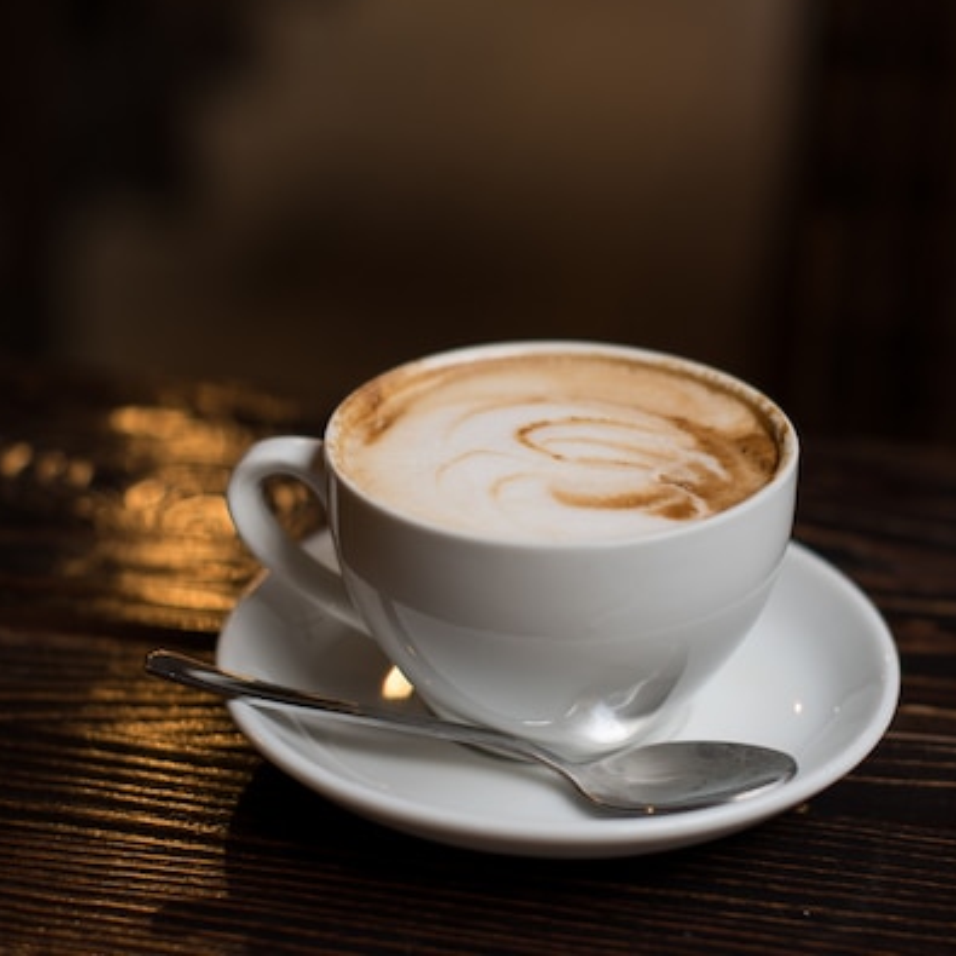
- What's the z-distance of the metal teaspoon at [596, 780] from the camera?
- 0.508 meters
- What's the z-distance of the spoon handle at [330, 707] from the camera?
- 0.519 meters
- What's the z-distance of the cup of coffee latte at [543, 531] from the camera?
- 0.505 meters
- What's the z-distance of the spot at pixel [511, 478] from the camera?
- 0.528 meters
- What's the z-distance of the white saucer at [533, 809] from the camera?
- 0.507 meters
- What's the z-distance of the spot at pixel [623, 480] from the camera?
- 0.525 meters
